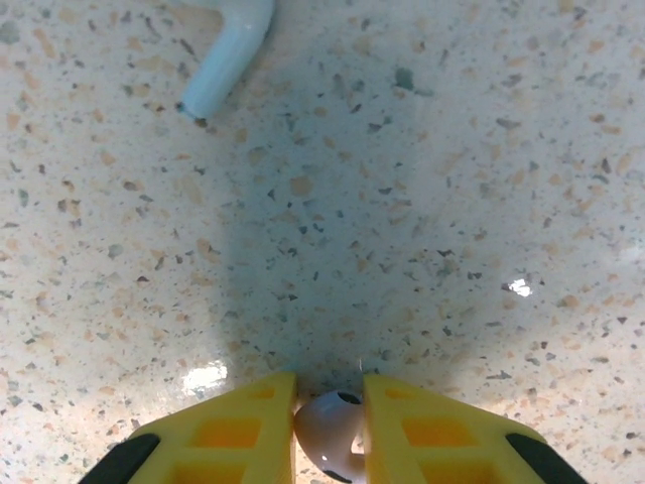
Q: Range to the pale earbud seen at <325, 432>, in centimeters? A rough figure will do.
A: 8 centimeters
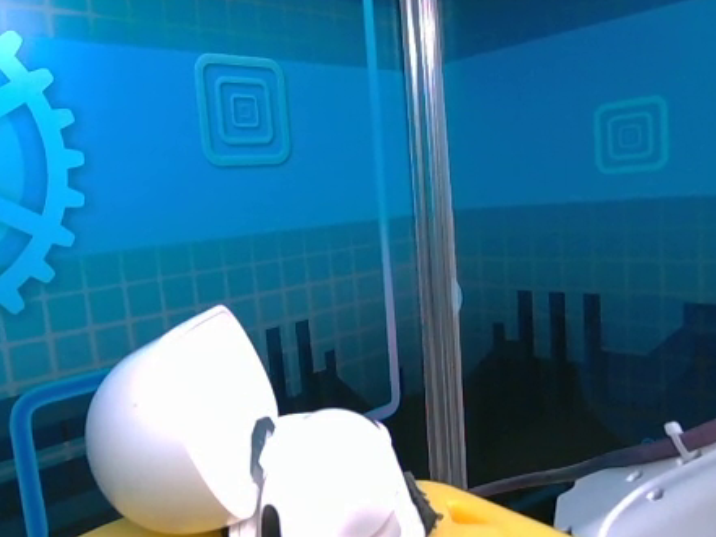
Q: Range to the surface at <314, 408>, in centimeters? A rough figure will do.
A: 75 centimeters
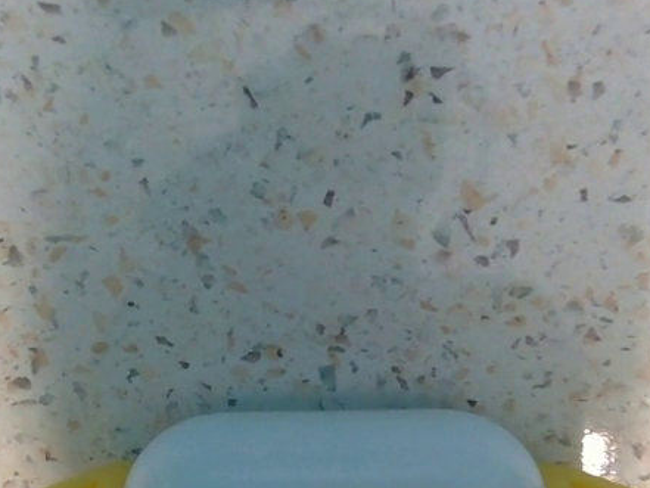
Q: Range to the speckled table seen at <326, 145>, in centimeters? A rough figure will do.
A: 8 centimeters
